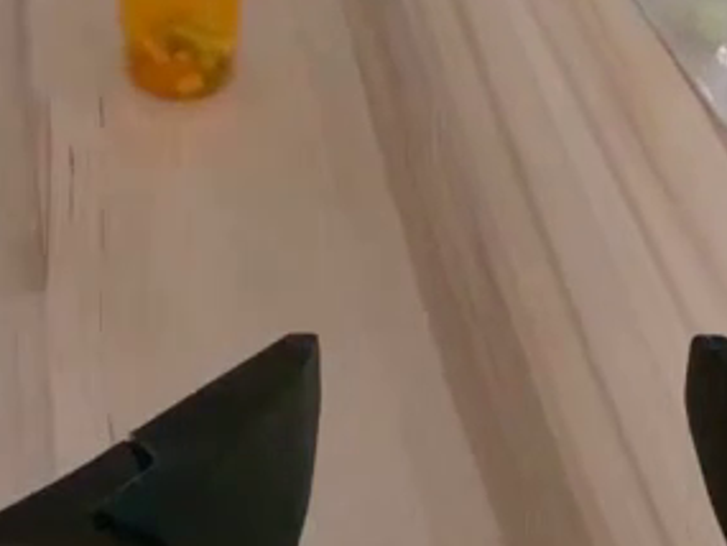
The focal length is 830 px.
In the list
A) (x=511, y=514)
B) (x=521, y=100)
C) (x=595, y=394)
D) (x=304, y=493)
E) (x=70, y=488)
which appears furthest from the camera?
(x=521, y=100)

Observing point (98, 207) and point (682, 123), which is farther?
point (682, 123)

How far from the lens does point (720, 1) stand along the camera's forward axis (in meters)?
0.308

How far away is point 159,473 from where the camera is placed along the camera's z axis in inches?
2.74

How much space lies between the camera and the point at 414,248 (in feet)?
0.912

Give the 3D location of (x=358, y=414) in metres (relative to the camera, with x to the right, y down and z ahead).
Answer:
(-0.001, 0.041, 0.246)

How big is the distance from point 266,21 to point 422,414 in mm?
163

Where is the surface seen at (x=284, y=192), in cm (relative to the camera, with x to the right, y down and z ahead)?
(-2.6, -2.7, 28.0)

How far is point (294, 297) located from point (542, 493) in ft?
0.313

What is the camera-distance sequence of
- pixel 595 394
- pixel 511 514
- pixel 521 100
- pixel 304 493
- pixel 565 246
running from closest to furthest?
pixel 304 493 < pixel 511 514 < pixel 595 394 < pixel 565 246 < pixel 521 100

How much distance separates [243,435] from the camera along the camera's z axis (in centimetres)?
7.7

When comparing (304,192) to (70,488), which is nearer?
(70,488)

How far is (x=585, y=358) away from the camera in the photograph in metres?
0.268

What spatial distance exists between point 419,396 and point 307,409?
159 millimetres

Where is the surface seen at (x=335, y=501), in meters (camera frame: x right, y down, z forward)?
(-0.007, 0.063, 0.234)

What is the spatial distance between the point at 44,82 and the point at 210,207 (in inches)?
2.87

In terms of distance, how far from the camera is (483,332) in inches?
10.49

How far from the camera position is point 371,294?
26.7 centimetres

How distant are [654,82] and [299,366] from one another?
11.38 inches

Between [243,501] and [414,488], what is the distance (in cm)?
16.9

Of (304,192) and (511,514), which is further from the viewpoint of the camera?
(304,192)

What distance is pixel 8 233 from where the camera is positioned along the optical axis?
0.842ft

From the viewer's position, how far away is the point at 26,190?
0.265 meters
